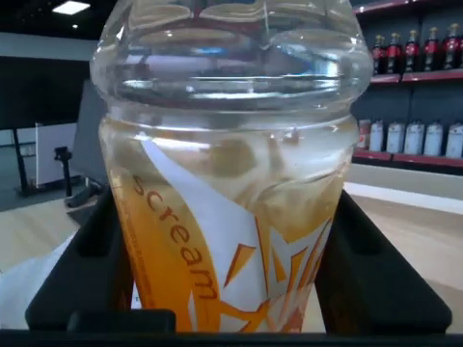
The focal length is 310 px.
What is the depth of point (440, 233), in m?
0.475
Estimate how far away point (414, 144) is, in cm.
159.7
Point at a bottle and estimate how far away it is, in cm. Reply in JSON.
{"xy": [451, 41], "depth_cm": 142.2}
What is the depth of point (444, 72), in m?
1.428
